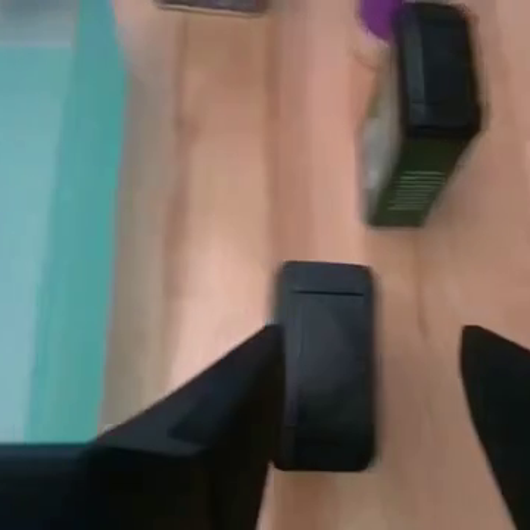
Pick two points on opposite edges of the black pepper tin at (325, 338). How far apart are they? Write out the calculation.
True span ≈ 5.6 cm
Opposite edges: (324, 470), (326, 262)
Span in the image = √((326 - 324)² + (470 - 262)²) = 208 px
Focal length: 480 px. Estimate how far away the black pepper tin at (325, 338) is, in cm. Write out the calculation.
Distance from the camera = focal length × true span / span in the image = 480 × 5.6 / 208 = 12.9 cm
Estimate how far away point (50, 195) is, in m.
0.23
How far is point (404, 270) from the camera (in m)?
0.23
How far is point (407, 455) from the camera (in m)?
0.20
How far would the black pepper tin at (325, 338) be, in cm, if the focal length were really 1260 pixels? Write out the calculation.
Distance from the camera = focal length × true span / span in the image = 1260 × 5.6 / 208 = 33.9 cm
